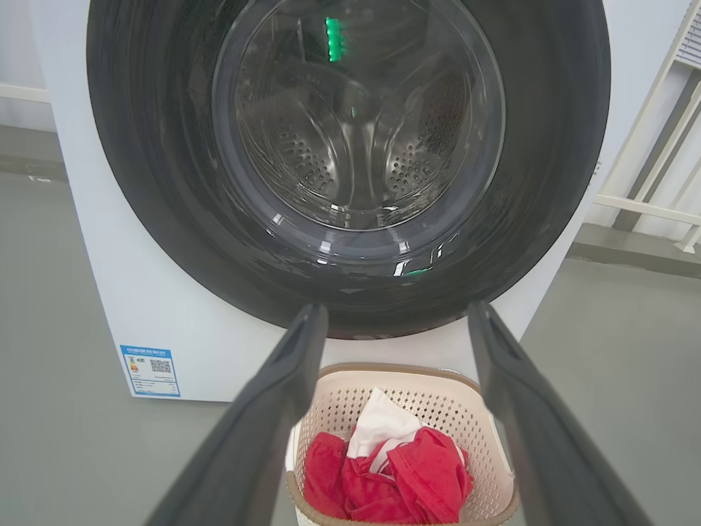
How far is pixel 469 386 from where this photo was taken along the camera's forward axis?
1.725 feet

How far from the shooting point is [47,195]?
0.96 metres

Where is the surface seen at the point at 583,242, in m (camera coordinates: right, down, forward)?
(0.915, -0.082, 1.279)

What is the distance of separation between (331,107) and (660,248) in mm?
1673

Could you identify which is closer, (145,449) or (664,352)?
(145,449)

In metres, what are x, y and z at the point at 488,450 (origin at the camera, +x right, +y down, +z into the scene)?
(0.211, 0.290, 0.507)

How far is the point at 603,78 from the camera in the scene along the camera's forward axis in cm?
30.3

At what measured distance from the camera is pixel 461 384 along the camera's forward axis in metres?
0.53

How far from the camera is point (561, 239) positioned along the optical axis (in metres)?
0.42

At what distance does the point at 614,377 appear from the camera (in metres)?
0.82

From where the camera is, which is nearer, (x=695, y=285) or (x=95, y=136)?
(x=95, y=136)

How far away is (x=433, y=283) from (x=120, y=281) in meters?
0.39

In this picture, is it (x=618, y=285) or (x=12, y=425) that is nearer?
(x=12, y=425)

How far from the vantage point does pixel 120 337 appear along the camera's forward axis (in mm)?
514

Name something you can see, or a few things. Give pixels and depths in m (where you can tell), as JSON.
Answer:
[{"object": "basket", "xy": [469, 383]}, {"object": "door", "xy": [549, 145], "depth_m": 0.369}]

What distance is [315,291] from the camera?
0.47 metres

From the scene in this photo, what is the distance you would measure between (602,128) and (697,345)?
1203 millimetres

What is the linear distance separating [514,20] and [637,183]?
1.36 metres
